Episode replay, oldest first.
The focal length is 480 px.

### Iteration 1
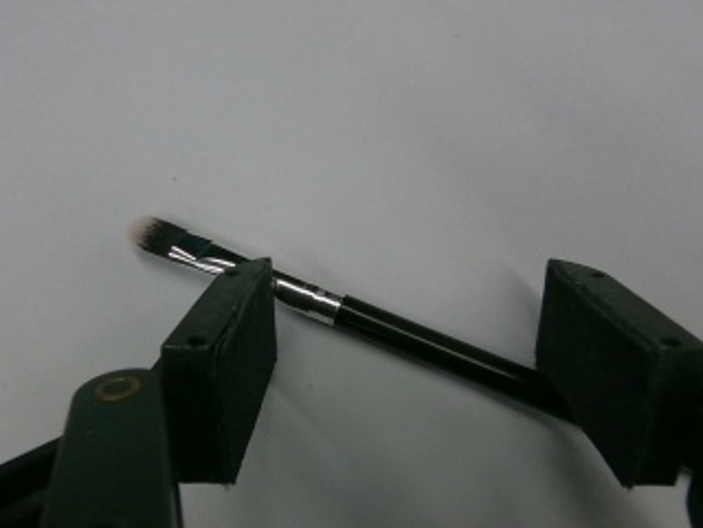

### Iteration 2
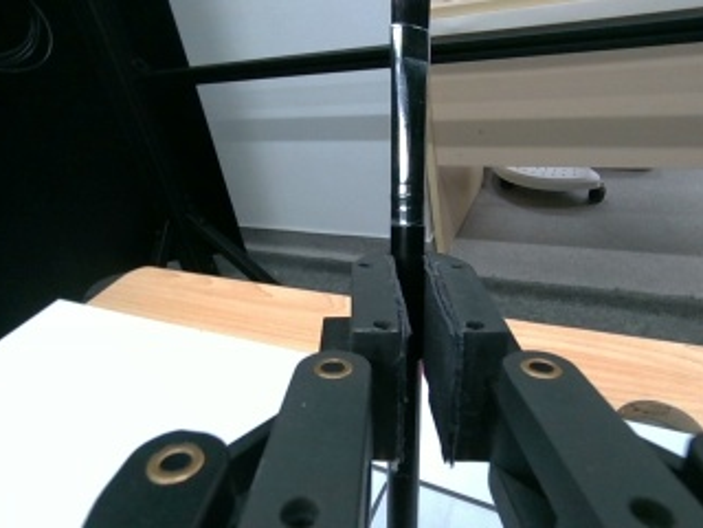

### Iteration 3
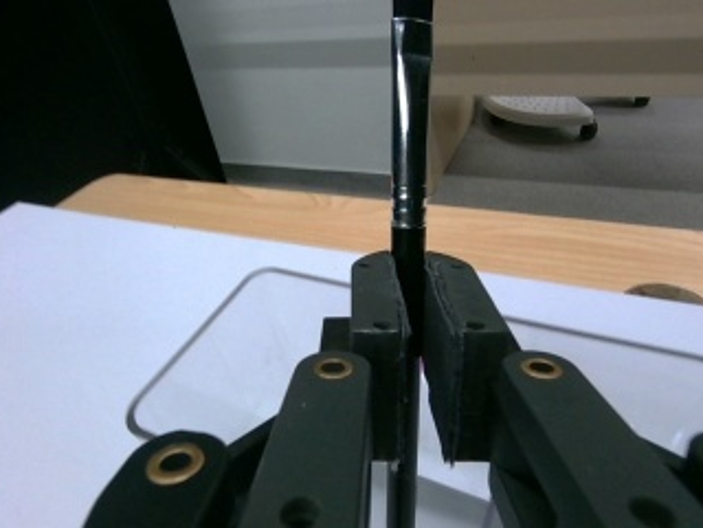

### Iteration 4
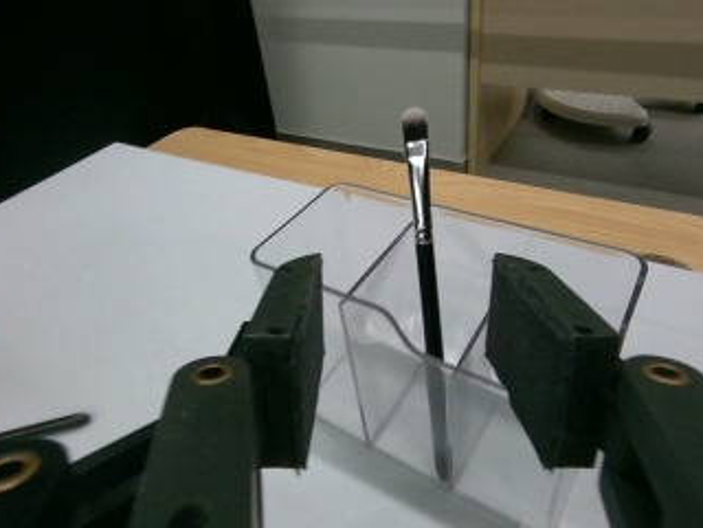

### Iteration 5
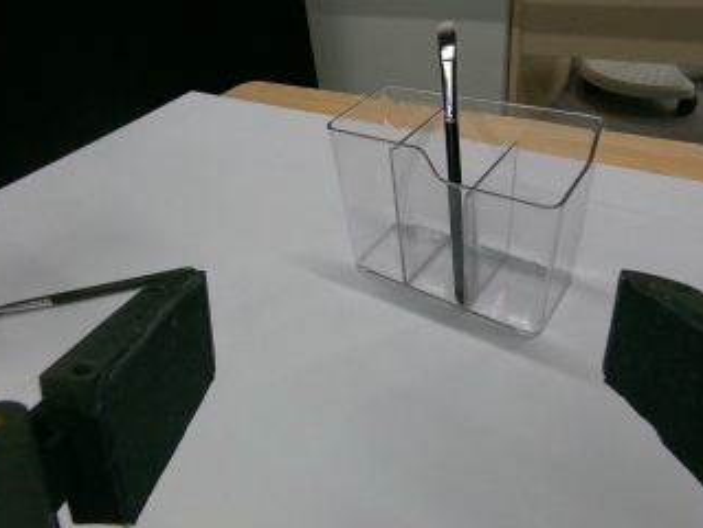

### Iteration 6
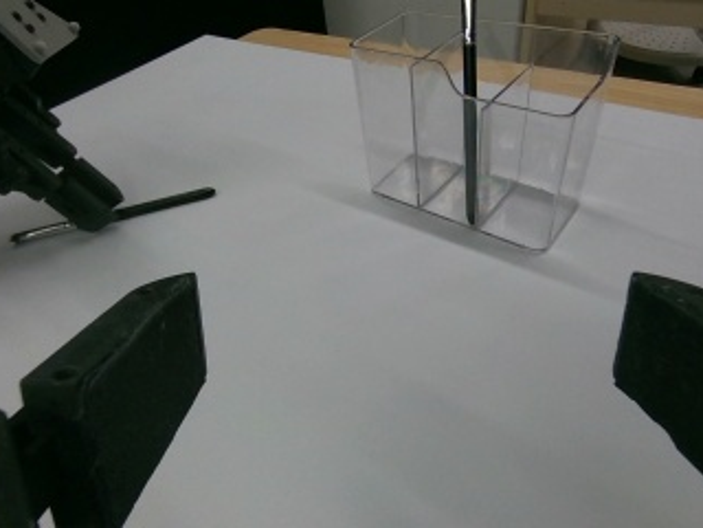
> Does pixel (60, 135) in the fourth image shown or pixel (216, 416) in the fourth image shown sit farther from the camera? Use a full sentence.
Between pixel (60, 135) in the fourth image shown and pixel (216, 416) in the fourth image shown, the one lying at greater depth is pixel (60, 135) in the fourth image shown.
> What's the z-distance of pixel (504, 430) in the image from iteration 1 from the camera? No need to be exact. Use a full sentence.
Looking through the camera, pixel (504, 430) in the image from iteration 1 is about 0.10m away.
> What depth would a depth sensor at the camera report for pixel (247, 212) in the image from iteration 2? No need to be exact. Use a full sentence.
In camera coordinates, pixel (247, 212) in the image from iteration 2 has a depth of 1.75m.
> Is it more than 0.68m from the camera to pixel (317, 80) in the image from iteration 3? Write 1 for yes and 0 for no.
1
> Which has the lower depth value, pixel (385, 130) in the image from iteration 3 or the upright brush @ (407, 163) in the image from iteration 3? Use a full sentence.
Of pixel (385, 130) in the image from iteration 3 and the upright brush @ (407, 163) in the image from iteration 3, the shallower in depth is the upright brush @ (407, 163) in the image from iteration 3.
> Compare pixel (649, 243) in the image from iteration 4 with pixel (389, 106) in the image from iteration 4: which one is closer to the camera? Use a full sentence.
Weighing pixel (649, 243) in the image from iteration 4 against pixel (389, 106) in the image from iteration 4 for camera distance, the nearer is pixel (649, 243) in the image from iteration 4.
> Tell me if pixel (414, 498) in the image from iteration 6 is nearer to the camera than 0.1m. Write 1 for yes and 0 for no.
0
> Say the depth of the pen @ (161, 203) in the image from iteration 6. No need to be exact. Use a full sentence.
The distance from the camera to the pen @ (161, 203) in the image from iteration 6 is 0.35m.
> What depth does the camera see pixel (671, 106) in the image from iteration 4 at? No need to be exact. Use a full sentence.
The camera sees pixel (671, 106) in the image from iteration 4 at a depth of 1.80m.
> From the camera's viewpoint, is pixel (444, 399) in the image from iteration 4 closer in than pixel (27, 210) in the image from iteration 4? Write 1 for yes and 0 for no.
1
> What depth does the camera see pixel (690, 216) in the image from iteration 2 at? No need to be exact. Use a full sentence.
The distance between the lens and pixel (690, 216) in the image from iteration 2 is 1.51m.
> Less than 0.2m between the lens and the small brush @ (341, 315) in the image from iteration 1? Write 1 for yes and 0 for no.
1
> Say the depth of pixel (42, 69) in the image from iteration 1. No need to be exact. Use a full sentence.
The camera sees pixel (42, 69) in the image from iteration 1 at a depth of 0.13m.
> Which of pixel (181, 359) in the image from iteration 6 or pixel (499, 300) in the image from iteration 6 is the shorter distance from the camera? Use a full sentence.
Looking at pixel (181, 359) in the image from iteration 6 and pixel (499, 300) in the image from iteration 6, what sits nearer the lens is pixel (181, 359) in the image from iteration 6.
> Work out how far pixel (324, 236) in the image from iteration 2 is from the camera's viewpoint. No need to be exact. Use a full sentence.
The distance between the camera and pixel (324, 236) in the image from iteration 2 comes out to 1.67m.
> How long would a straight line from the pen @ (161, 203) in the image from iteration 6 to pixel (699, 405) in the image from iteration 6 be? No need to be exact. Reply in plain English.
Straight-line distance, the pen @ (161, 203) in the image from iteration 6 to pixel (699, 405) in the image from iteration 6: 0.34m.
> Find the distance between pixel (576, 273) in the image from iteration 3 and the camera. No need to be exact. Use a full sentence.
The range from the camera to pixel (576, 273) in the image from iteration 3 is 0.30m.
